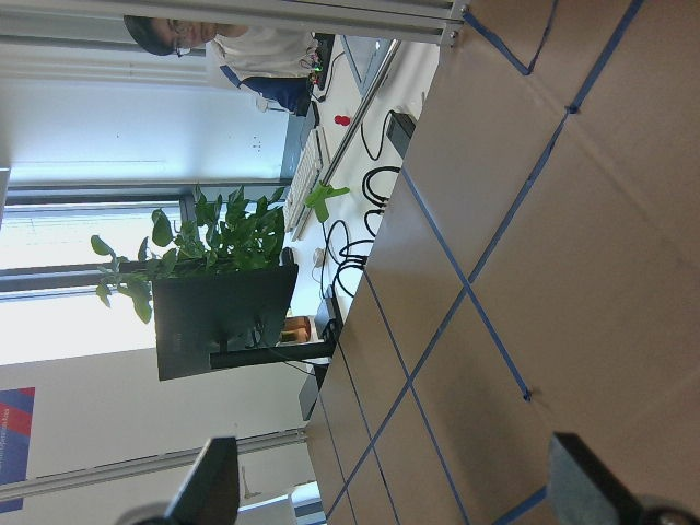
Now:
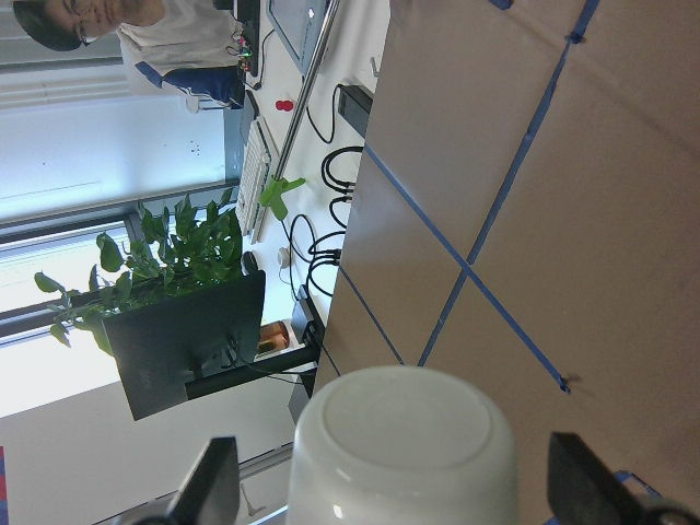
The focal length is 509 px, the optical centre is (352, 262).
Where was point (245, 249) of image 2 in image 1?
[285, 245]
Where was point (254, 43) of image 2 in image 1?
[325, 60]
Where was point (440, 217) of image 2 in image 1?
[452, 238]
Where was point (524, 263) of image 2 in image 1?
[511, 287]
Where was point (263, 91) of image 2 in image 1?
[326, 104]
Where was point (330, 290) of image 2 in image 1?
[353, 291]
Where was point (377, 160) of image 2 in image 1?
[410, 181]
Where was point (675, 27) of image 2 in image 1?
[643, 114]
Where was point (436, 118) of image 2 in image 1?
[462, 154]
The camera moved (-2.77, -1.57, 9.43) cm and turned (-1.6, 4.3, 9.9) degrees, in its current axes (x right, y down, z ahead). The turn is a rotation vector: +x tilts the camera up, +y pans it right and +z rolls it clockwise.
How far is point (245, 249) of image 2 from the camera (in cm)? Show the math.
Match in image 1: (285, 245)
Lens distortion: small
Without the rotation = (285, 245) rotated by (1.6, -4.3, -9.9) degrees = (243, 246)
Disparity in y = 246 - 249 = -3 px, too small to triangulate
Estimated depth: about 167.2 cm
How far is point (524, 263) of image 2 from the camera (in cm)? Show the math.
Match in image 1: (511, 287)
Lens distortion: small
Without the rotation = (511, 287) rotated by (1.6, -4.3, -9.9) degrees = (471, 249)
Disparity in x = 471 - 524 = -53 px
Pixels from centre = 471 - 352 = 119 px
Depth = (focal length * move right - pixels from centre * move ahead) / disparity = (509 * (-2.77) - 119 * 9.43) / (-53) = (-1409.93 - 1122.17) / (-53) = -2532.1 / (-53) = 47.8 cm
